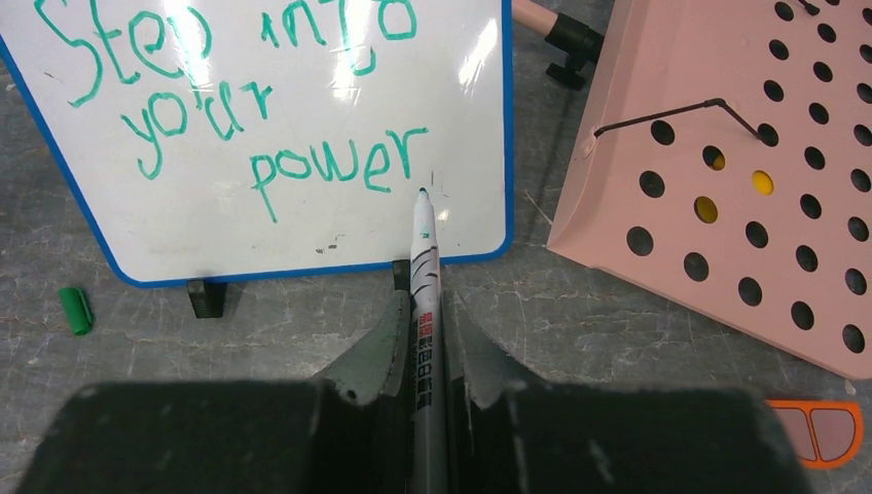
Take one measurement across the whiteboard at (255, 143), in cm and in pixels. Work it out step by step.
True size ≈ 29.9 cm
Edge pixels: (47, 143), (510, 143)
Apparent size = 510 - 47 = 463 px
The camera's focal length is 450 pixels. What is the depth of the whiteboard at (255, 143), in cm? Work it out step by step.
Distance = focal length * true size / apparent size = 450 * 29.9 / 463 = 29.1 cm
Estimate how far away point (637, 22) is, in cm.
31.6
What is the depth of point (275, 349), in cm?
33.6
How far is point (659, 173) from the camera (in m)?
0.298
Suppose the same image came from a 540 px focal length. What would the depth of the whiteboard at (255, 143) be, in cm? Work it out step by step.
Distance = focal length * true size / apparent size = 540 * 29.9 / 463 = 34.9 cm
